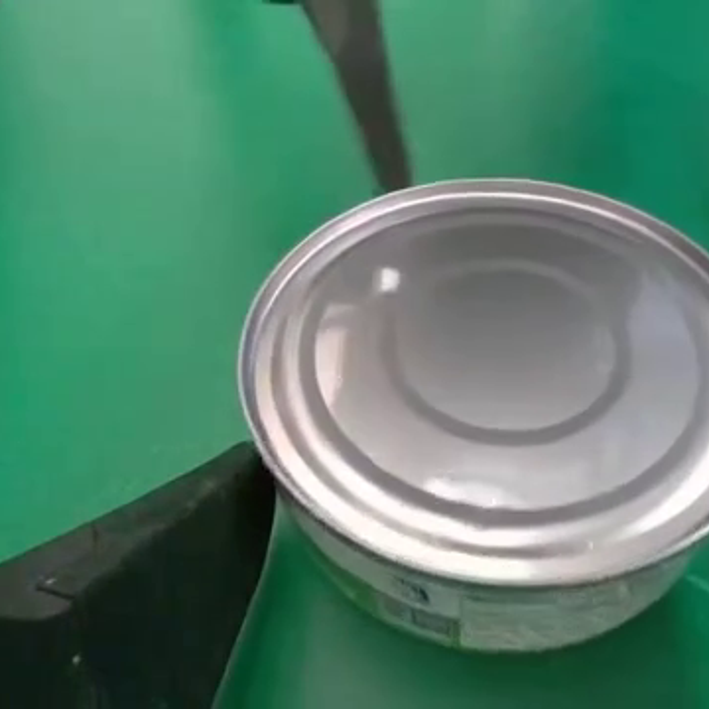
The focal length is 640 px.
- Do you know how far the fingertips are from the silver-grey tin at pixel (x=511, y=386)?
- about 1.6 centimeters
